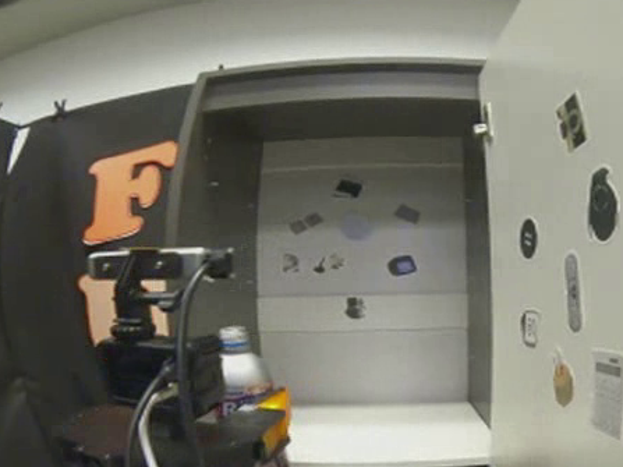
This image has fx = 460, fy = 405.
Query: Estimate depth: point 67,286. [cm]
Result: 99.8 centimetres
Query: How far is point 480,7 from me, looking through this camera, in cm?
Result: 137.6 centimetres
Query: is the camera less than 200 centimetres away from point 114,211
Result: yes
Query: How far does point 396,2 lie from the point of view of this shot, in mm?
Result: 1394 millimetres
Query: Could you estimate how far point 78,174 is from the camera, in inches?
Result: 41.7 inches
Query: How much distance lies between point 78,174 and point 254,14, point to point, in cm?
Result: 87.8 centimetres
